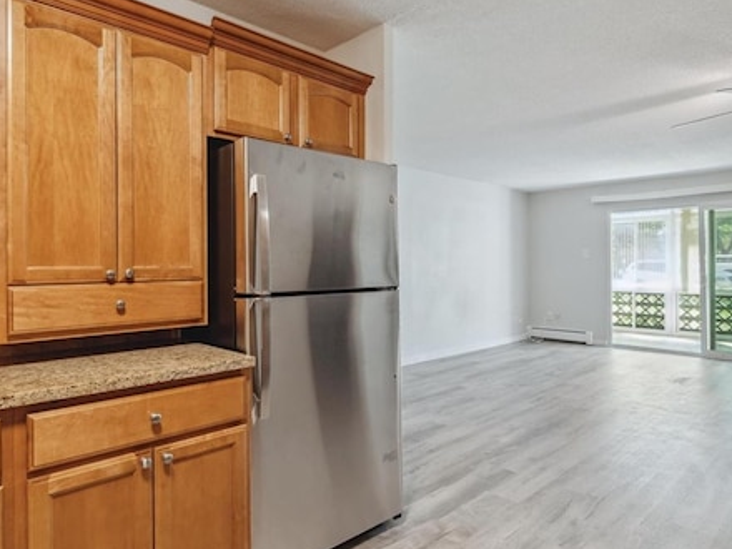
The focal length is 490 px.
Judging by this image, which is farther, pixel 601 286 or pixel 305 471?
pixel 601 286

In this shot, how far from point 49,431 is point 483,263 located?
6.71 metres

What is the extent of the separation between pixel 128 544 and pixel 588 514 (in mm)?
2185

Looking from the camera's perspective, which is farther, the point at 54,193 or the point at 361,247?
the point at 361,247

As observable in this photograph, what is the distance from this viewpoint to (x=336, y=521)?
2103mm

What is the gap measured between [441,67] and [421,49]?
32cm

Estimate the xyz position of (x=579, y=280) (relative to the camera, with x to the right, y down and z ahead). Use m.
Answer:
(3.29, 0.09, 7.87)

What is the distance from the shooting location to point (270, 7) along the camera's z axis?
229 cm

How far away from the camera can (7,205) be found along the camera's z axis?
4.80ft

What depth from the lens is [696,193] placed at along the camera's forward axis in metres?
6.77

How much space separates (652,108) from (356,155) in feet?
9.15

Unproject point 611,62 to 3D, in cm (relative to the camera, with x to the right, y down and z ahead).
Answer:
(146, -127, 304)

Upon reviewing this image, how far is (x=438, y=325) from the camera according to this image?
262 inches

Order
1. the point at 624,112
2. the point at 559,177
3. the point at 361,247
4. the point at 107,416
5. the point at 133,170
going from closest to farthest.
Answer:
1. the point at 107,416
2. the point at 133,170
3. the point at 361,247
4. the point at 624,112
5. the point at 559,177

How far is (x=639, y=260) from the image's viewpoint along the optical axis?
8145 millimetres

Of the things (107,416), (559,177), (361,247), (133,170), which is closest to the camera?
(107,416)

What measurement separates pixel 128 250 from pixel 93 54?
27.0 inches

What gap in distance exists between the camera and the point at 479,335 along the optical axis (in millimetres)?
7398

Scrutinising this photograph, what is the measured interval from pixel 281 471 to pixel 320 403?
0.30m

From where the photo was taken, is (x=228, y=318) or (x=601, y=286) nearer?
(x=228, y=318)

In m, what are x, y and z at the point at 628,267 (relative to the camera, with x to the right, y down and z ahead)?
(4.20, -0.12, 8.24)

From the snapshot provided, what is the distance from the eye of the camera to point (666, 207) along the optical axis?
7.06 m

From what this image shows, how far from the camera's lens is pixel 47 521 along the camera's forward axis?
4.38ft
